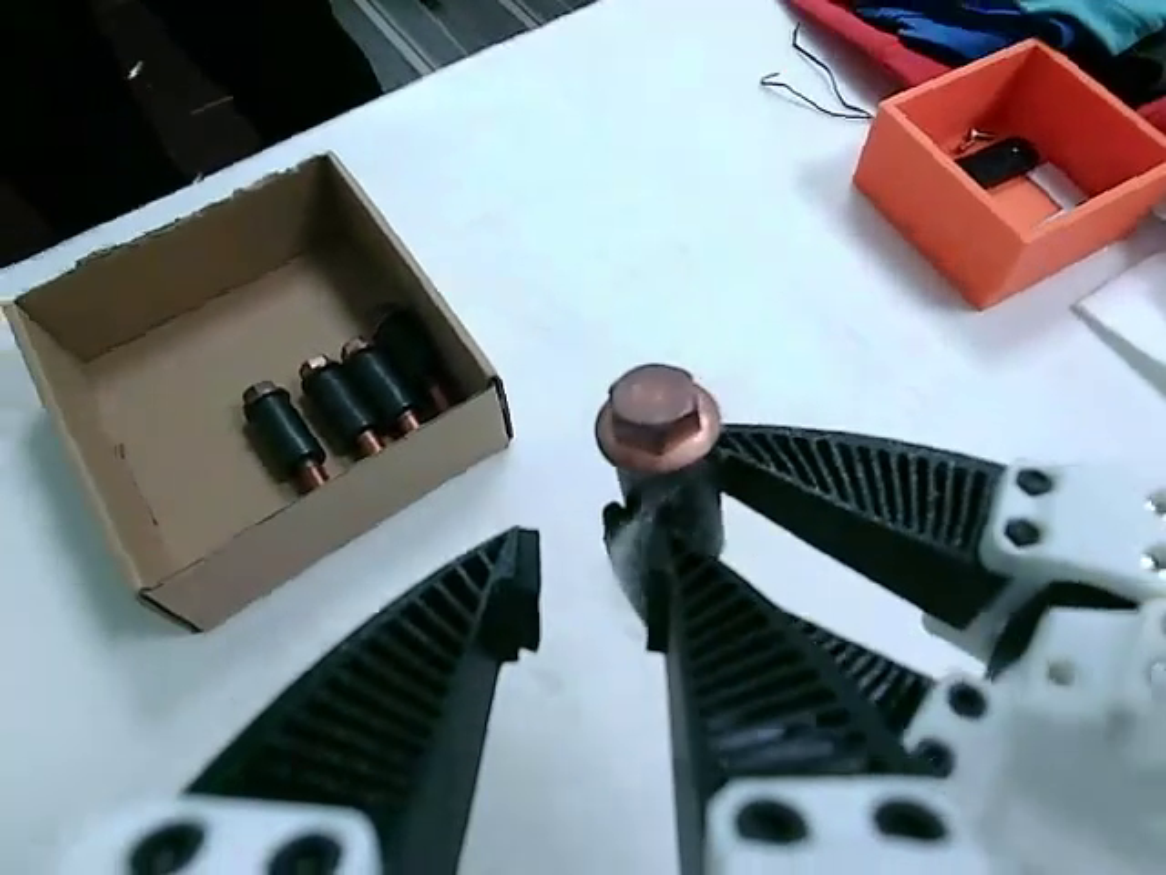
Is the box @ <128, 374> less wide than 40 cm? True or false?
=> True.
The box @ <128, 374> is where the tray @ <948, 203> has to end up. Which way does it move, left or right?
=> left
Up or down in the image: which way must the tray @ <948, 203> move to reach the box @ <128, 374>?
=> down
